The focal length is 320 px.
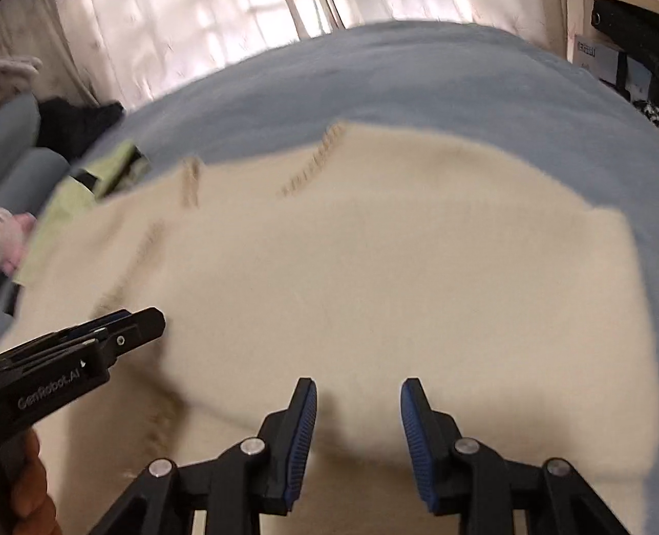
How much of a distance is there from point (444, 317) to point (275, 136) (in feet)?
0.987

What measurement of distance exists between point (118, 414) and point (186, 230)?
16.7 cm

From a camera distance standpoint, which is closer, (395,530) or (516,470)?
(516,470)

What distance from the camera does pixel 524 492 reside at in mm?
51

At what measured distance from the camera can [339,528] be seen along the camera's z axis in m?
0.098

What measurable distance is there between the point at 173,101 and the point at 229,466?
3.234ft

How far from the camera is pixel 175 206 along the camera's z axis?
0.984 ft

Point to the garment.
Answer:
[382,269]

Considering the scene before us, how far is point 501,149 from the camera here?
0.237 m

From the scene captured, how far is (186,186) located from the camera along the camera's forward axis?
31.8cm

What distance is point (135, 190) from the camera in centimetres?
35.1

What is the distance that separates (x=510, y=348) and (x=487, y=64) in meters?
0.497

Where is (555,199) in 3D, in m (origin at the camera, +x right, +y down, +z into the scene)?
(0.158, -0.054, 0.177)

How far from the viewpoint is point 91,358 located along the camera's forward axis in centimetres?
10.2

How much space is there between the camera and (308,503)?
0.355ft

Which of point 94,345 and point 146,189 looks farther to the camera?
point 146,189

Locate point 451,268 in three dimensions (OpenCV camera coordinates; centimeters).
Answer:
(6.7, -0.1, 16.5)

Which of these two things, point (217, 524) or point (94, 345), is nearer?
point (217, 524)
